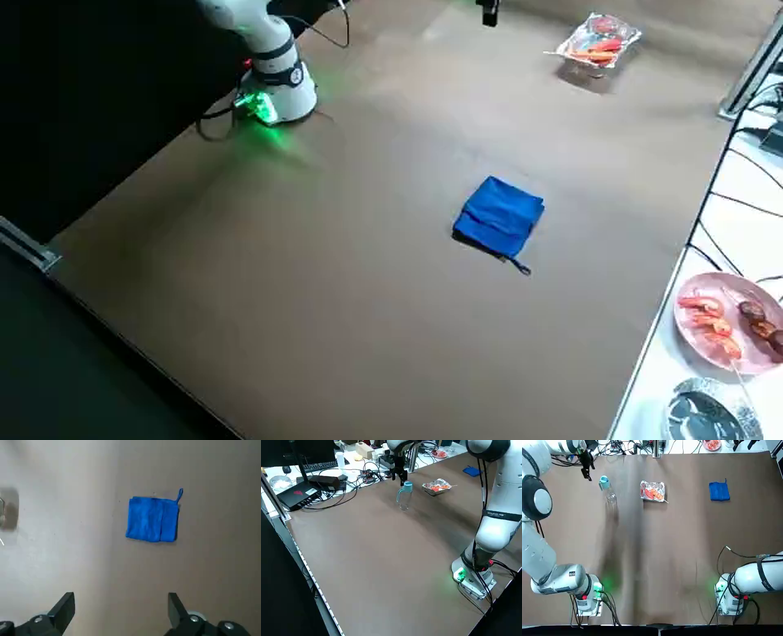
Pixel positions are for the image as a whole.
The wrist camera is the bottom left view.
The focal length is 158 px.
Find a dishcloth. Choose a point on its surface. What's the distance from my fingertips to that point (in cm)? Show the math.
Where the fingertips would meet: pixel (122, 594), depth ≈ 15.6 cm
Dishcloth: pixel (153, 518), depth ≈ 55.3 cm
Forward = object depth - fingertip depth = 55.3 - 15.6 = 39.7 cm
Right of the fingertips ≈ 8.6 cm
Down from the fingertips ≈ -12.3 cm
Straight-line distance = sqrt(forward^2 + right^2 + down^2) = sqrt(39.7^2 + 8.6^2 + (-12.3)^2) = 42.4 cm
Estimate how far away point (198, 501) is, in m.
0.548
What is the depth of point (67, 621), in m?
0.125
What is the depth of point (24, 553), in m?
0.586
